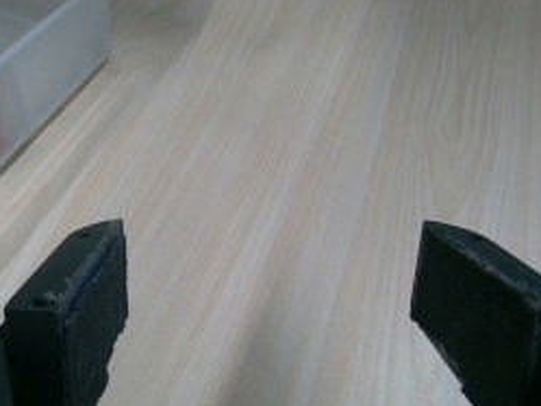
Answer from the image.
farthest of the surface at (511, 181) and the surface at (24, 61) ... The surface at (511, 181)
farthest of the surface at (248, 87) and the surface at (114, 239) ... The surface at (248, 87)
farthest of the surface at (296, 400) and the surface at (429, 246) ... The surface at (296, 400)
